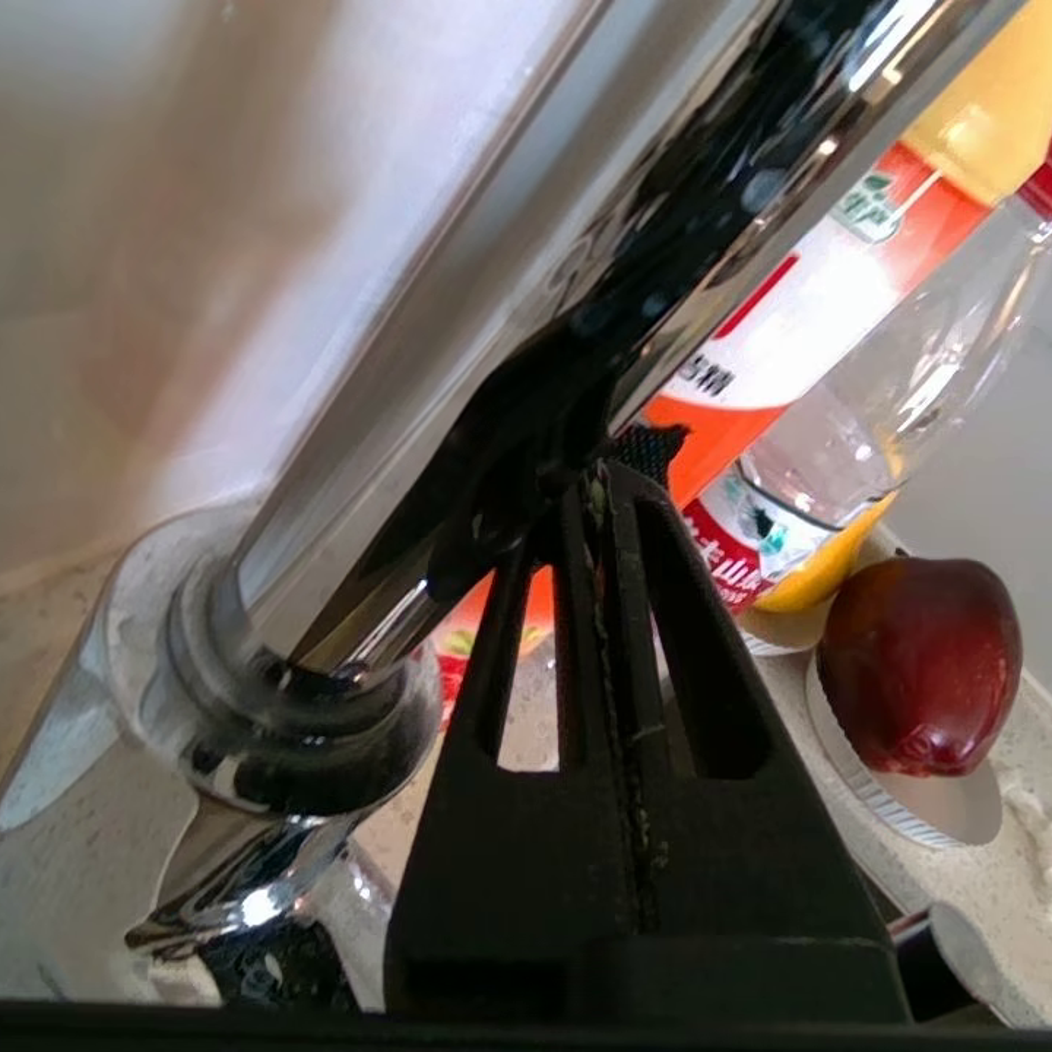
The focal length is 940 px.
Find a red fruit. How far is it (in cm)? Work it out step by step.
Pixel: (924, 645)
Edges: (919, 558), (919, 775)
Apparent size = 775 − 558 = 217 px
Physical size ≈ 8.2 cm
Distance from the camera = focal length × physical size / apparent size = 940 × 8.2 / 217 = 35.5 cm
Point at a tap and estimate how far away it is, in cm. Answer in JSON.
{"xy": [164, 874], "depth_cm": 11.4}
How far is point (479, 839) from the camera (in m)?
0.074
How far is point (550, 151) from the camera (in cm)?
7.4
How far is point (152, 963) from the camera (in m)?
0.120
